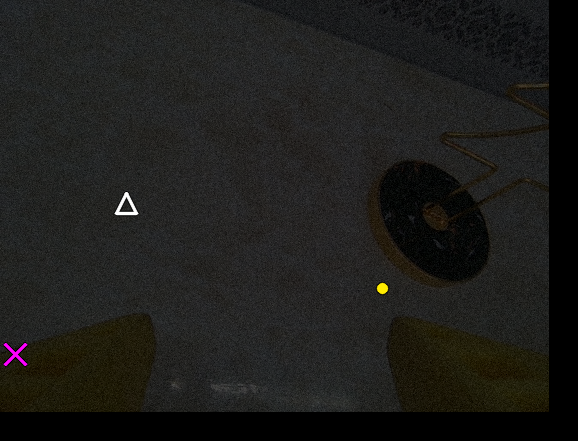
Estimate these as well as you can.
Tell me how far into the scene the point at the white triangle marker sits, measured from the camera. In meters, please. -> 0.305 m
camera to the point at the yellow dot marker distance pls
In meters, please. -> 0.347 m
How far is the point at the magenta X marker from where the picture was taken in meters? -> 0.068 m
